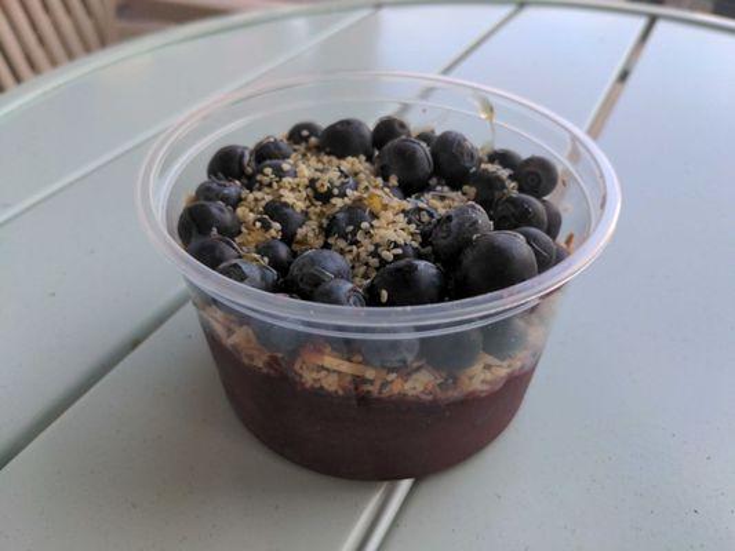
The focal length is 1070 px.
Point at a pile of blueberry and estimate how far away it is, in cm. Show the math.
Position in the image: (421, 172)
Edge pixels: (181, 214), (559, 216)
Size in pixels = √((559 - 181)² + (216 - 214)²) = 378 px
Real size ≈ 9.8 cm
Depth = focal length × real size / size in pixels = 1070 × 9.8 / 378 = 27.7 cm
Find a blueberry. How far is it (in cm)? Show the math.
Position in the image: (494, 263)
Edge pixels: (454, 283), (530, 247)
Size in pixels = √((530 - 454)² + (283 - 247)²) = 84 px
Real size ≈ 2.0 cm
Depth = focal length × real size / size in pixels = 1070 × 2.0 / 84 = 25.5 cm
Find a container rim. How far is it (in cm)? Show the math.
Position in the image: (367, 314)
Edge pixels: (139, 211), (611, 236)
Size in pixels = √((611 - 139)² + (236 - 211)²) = 473 px
Real size ≈ 10.8 cm
Depth = focal length × real size / size in pixels = 1070 × 10.8 / 473 = 24.4 cm
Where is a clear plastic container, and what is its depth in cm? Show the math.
Position in the image: (374, 350)
Edge pixels: (262, 441), (519, 98)
Size in pixels = √((519 - 262)² + (441 - 98)²) = 429 px
Real size ≈ 10.4 cm
Depth = focal length × real size / size in pixels = 1070 × 10.4 / 429 = 25.9 cm
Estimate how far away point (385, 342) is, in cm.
24.0
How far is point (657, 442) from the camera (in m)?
0.28
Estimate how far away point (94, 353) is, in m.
0.30
